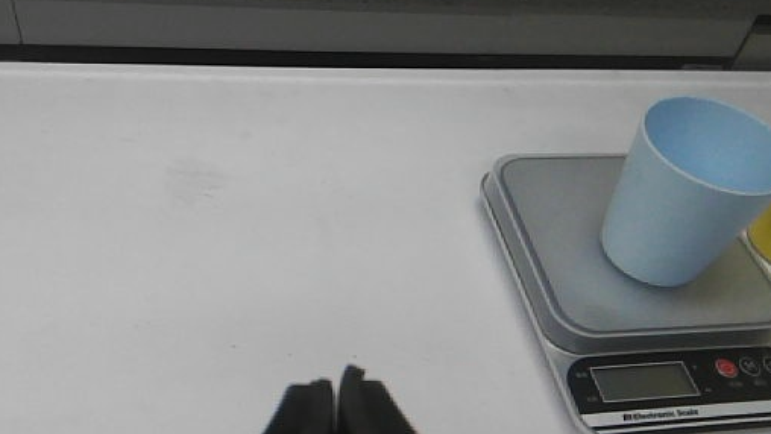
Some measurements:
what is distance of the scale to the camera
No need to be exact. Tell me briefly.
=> It's 404 millimeters away.
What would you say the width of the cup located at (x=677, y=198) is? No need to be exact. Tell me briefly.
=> 70 millimeters or so.
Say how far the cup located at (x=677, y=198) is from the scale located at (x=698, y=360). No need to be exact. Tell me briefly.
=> The distance is about 99 millimeters.
